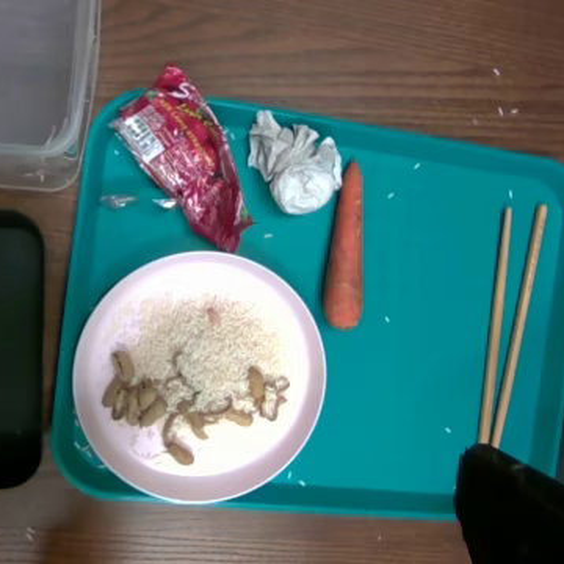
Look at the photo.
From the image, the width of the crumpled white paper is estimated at 7.0cm.
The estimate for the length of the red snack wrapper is 12.0cm.
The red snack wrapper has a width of 5.8cm.
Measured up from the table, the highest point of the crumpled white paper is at 3.3cm.
